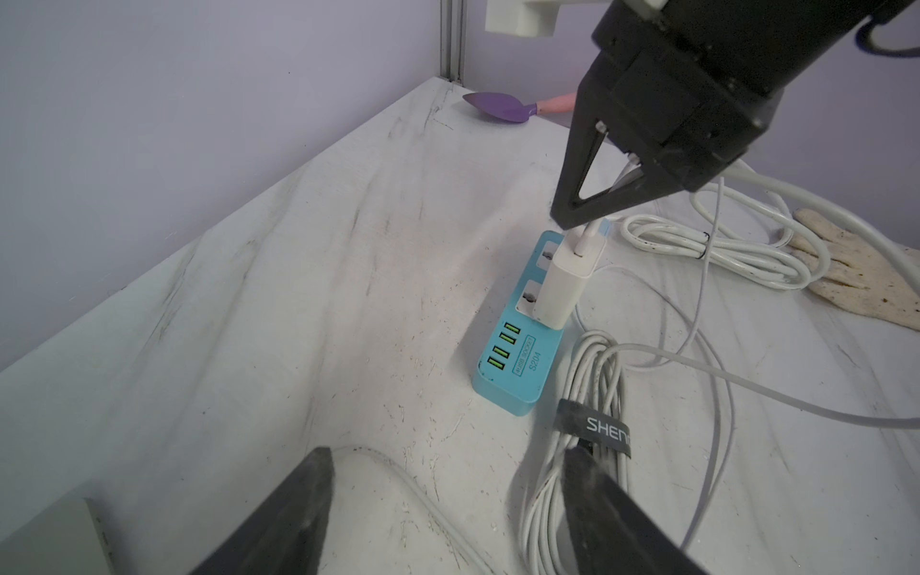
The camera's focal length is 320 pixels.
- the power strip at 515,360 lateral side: Right
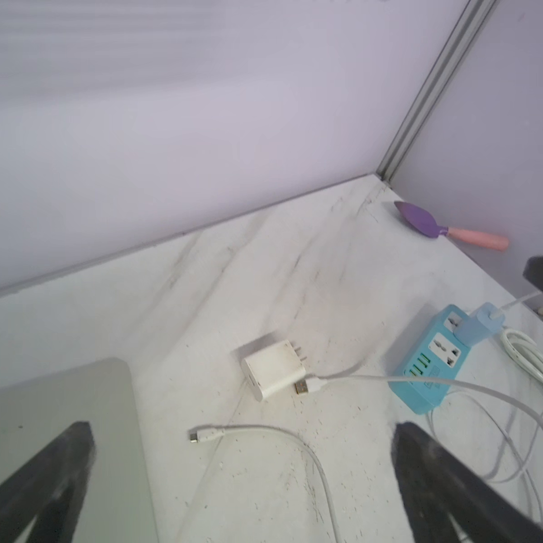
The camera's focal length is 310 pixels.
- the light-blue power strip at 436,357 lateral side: Right
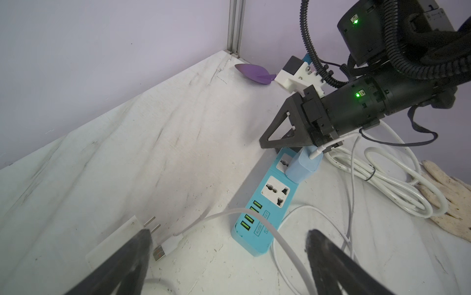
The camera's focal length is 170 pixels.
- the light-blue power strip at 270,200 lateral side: Right
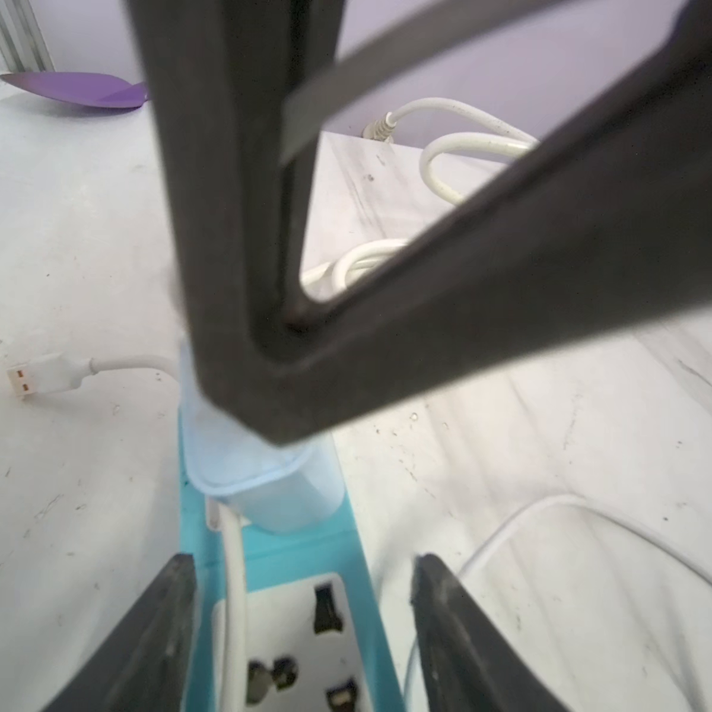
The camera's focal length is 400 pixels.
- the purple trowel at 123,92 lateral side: Left
